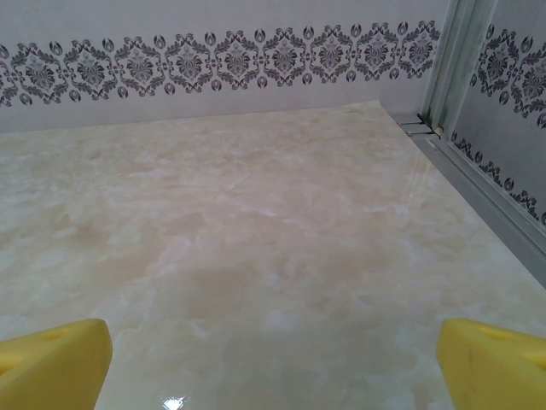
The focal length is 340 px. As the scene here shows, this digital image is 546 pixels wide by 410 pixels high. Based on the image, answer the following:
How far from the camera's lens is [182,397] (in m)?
0.18

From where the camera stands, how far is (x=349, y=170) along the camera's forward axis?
34.6cm

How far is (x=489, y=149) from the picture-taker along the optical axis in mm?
356

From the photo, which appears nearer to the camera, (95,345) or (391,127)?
(95,345)

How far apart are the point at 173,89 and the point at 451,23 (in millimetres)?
355

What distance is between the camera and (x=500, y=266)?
0.25 metres

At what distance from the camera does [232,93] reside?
44.7 centimetres

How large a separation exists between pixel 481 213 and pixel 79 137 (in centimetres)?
44.5

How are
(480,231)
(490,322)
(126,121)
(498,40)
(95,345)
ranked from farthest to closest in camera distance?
(126,121), (498,40), (480,231), (490,322), (95,345)

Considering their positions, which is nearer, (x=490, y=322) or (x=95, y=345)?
(x=95, y=345)

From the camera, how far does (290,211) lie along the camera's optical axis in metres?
0.30

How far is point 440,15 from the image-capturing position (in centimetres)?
41.3

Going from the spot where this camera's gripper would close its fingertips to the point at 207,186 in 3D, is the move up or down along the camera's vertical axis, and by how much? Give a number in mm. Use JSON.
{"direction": "up", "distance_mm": 57}

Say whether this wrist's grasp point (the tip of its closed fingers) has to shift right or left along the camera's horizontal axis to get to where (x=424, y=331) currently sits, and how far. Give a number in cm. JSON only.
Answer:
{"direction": "right", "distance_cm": 9.4}

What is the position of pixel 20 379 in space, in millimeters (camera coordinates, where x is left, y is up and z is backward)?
(48, -32, -63)

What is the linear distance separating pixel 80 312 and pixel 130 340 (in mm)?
44

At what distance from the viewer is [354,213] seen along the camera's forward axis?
0.963 feet

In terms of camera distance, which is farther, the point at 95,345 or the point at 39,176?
the point at 39,176

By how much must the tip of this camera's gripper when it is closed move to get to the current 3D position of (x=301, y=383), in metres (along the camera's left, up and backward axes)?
(-0.015, -0.062, -0.091)

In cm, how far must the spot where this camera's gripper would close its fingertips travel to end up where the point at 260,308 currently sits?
13.2

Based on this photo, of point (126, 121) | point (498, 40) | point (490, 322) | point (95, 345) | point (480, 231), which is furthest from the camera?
point (126, 121)

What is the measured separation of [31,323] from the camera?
21.4 centimetres

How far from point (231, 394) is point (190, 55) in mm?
380

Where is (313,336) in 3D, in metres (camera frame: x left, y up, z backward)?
(-0.025, -0.078, -0.206)

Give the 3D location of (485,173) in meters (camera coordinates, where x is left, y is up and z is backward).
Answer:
(-0.230, 0.038, -0.359)

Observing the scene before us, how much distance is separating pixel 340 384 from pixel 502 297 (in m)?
0.13

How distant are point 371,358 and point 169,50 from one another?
0.40 m
